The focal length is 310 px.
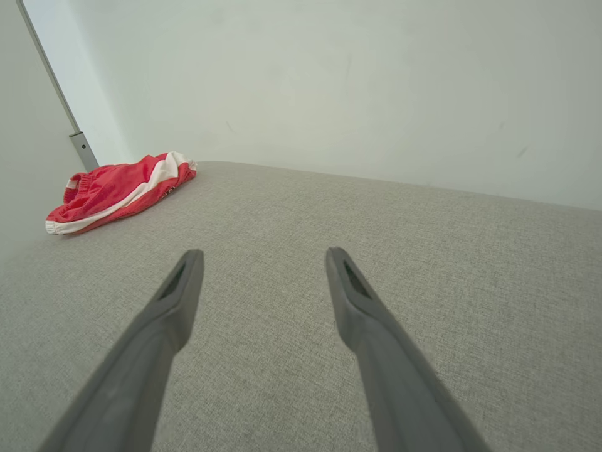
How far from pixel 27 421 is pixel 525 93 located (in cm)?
62.8

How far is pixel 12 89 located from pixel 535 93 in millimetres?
1190

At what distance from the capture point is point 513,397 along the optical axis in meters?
0.15

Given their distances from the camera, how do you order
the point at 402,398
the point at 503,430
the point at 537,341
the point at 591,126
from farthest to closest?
the point at 591,126 > the point at 537,341 > the point at 503,430 > the point at 402,398

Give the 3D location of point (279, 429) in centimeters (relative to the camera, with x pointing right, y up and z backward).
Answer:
(-1.1, -10.8, -15.4)

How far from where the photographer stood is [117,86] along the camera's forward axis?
3.062 feet

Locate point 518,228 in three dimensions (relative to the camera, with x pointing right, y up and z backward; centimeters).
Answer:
(18.2, -0.2, -26.8)

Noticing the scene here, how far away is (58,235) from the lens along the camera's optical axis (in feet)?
1.34

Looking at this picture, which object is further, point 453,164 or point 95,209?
point 453,164

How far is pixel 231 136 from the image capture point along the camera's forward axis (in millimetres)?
760

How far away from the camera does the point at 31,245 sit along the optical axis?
1.350 ft

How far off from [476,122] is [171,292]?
1.695 ft

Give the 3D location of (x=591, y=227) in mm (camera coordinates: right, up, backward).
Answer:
(239, -1, -261)

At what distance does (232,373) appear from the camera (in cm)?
18.3

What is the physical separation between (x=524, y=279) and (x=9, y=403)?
0.39 metres

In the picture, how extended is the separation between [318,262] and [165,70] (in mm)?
768

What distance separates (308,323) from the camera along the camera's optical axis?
20.4cm

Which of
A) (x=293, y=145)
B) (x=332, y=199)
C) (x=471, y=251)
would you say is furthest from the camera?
(x=293, y=145)

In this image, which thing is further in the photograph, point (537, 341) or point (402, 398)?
point (537, 341)

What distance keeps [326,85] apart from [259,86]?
156mm

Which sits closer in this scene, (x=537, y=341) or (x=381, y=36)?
(x=537, y=341)

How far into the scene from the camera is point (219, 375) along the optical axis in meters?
0.18

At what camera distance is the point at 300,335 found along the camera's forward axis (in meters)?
0.20
